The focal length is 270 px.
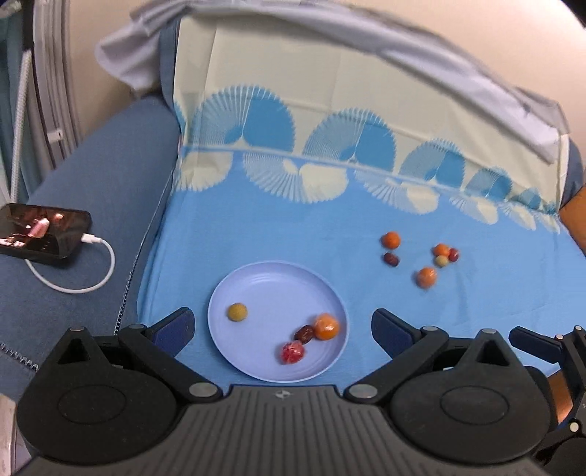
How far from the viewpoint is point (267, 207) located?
0.576 metres

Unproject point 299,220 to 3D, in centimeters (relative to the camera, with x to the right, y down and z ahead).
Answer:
(2.9, -4.9, 56.1)

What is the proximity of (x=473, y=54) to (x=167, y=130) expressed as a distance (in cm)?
102.5

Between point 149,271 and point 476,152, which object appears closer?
point 149,271

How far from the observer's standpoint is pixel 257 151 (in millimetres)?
659

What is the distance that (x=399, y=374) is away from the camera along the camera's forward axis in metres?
0.066

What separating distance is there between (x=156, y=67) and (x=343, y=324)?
0.713m

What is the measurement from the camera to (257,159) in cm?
66.2

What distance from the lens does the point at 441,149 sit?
0.709 m

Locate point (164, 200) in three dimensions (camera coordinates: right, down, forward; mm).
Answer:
(-244, -89, 510)

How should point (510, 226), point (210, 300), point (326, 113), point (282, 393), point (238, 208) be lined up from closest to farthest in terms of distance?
point (282, 393) → point (210, 300) → point (238, 208) → point (326, 113) → point (510, 226)

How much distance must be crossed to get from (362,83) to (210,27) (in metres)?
0.407

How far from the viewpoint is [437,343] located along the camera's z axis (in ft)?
0.264

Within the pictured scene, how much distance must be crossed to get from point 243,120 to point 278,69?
153 mm

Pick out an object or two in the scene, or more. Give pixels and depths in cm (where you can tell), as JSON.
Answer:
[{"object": "dark red date", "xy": [304, 334], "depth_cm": 35.8}, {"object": "orange fruit", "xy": [325, 326], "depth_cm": 36.1}, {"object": "phone", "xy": [40, 232]}, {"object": "yellow-green fruit", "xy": [237, 312], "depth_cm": 36.6}, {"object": "red wrapped fruit", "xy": [292, 353], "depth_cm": 32.9}, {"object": "pale blue plate", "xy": [256, 278], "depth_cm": 42.4}]

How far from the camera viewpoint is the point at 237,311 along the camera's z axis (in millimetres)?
367

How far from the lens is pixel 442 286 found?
1.582 ft

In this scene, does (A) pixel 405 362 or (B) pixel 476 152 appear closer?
(A) pixel 405 362
